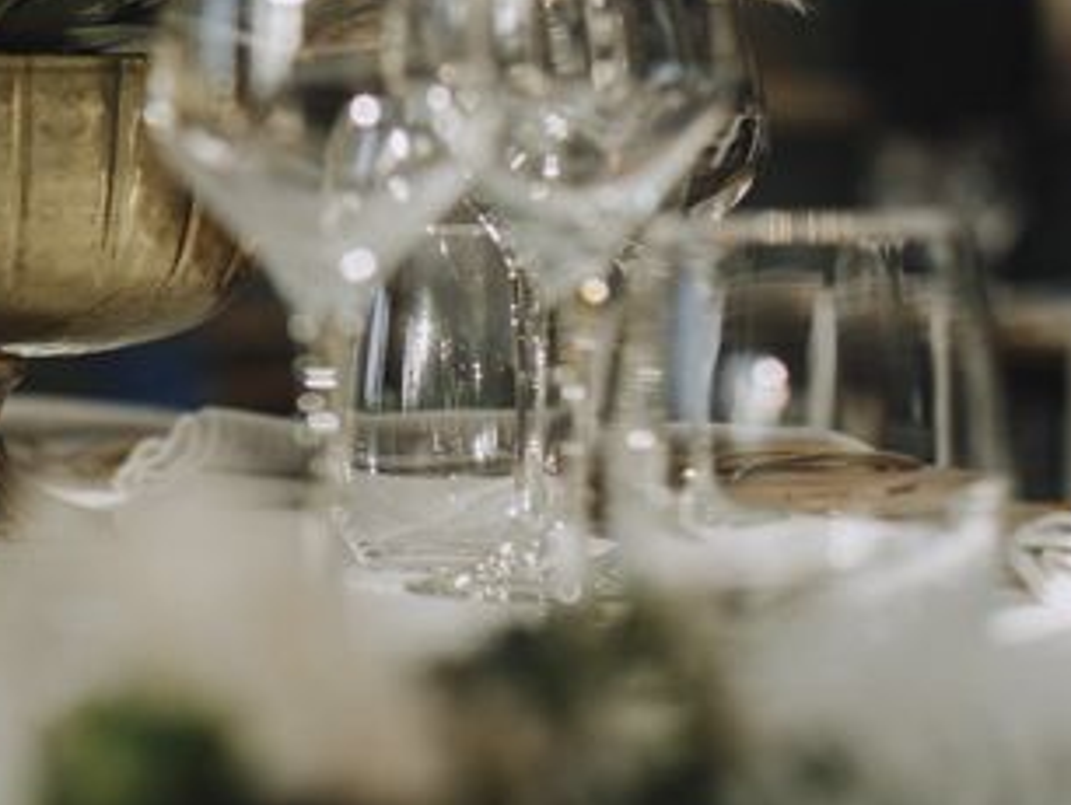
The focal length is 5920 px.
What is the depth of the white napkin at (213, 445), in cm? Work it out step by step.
Endpoints: (122, 463), (314, 457)
Actual span ≈ 7.1 cm
Span in the image = √((314 − 122)² + (463 − 457)²) = 192 px
Depth = focal length × actual span ÷ span in the image = 5920 × 7.1 ÷ 192 = 218.9 cm
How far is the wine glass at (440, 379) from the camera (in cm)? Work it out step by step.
Endpoints: (465, 212), (425, 593)
Actual span ≈ 12.8 cm
Span in the image = √((465 − 425)² + (593 − 212)²) = 383 px
Depth = focal length × actual span ÷ span in the image = 5920 × 12.8 ÷ 383 = 197.8 cm
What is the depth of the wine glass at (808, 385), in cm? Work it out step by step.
Endpoints: (606, 423), (1004, 426)
Actual span ≈ 10.5 cm
Span in the image = √((1004 − 606)² + (426 − 423)²) = 398 px
Depth = focal length × actual span ÷ span in the image = 5920 × 10.5 ÷ 398 = 156.2 cm
